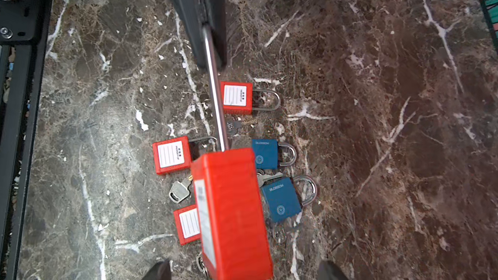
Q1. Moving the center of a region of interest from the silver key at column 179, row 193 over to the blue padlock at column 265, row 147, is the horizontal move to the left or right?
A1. right

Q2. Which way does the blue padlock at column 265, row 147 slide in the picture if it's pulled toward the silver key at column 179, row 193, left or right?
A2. left

